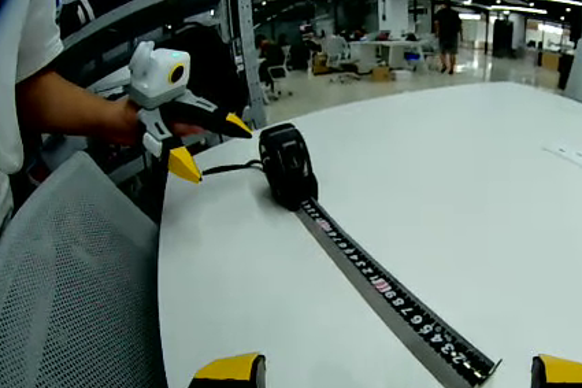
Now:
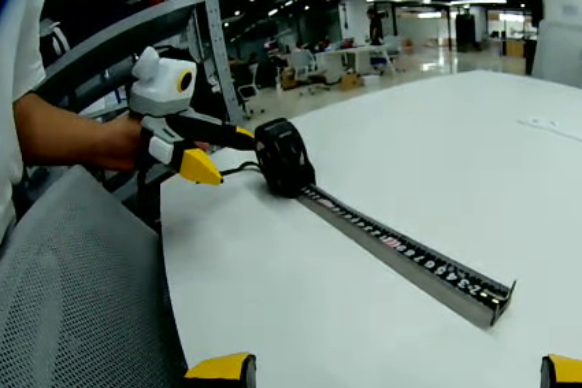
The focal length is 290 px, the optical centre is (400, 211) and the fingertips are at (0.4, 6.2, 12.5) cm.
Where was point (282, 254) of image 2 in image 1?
[271, 273]
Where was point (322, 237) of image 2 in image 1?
[313, 263]
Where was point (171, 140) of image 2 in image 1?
[160, 137]
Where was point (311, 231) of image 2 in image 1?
[304, 250]
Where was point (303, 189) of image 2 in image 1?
[303, 203]
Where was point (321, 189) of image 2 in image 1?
[321, 207]
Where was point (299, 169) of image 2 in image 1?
[302, 180]
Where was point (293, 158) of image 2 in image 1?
[295, 169]
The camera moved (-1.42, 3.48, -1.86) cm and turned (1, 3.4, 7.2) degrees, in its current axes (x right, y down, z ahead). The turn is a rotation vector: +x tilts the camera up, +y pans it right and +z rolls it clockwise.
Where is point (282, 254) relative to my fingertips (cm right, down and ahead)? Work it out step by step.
Match in image 1: (271, 273)
Lens distortion: too large to triangulate
Depth ≈ 25.1 cm
Right of the camera ≈ -10.9 cm
Down from the camera ≈ 4.0 cm
Offset = (right, down, depth) - fingertips = (-10.9, 4.0, 25.1) - (0.4, 6.2, 12.5) = (-11.3, -2.2, 12.6) cm
If I closed now, would that point be between the fingertips? no
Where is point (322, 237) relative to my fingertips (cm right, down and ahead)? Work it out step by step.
Match in image 1: (313, 263)
Lens distortion: small
Corrected for the turn = (313, 263) rotated by (-1, -3.4, -7.2) degrees = (301, 281)
Shift in y = 281 - 237 = 44 px
Pixels from centre = 281 - 211 = 70 px
Depth = (focal length · move down - pixels from centre · move ahead) / shift = (290 · 3.48 - 70 · (-1.86)) / 44 = (1009.2 - (-130.2)) / 44 = 1139.4 / 44 = 25.9 cm
Right of the camera ≈ -7.2 cm
Down from the camera ≈ 2.4 cm
Offset = (right, down, depth) - fingertips = (-7.2, 2.4, 25.9) - (0.4, 6.2, 12.5) = (-7.6, -3.8, 13.4) cm
If I closed now, would that point be between the fingertips? no
